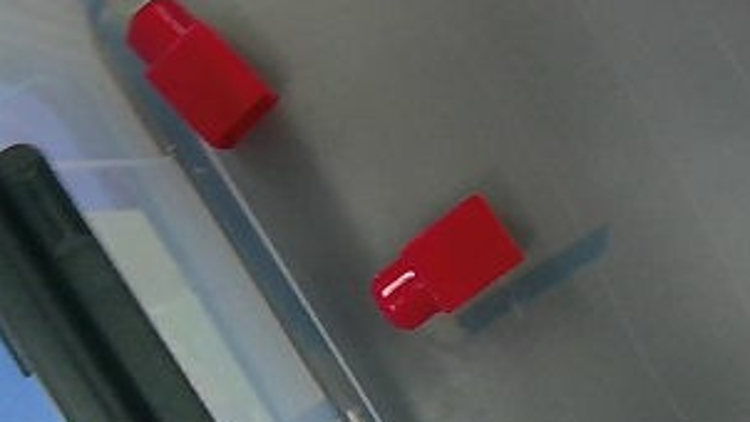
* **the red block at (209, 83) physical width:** 3 cm
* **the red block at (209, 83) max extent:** 6 cm
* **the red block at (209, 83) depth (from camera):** 44 cm
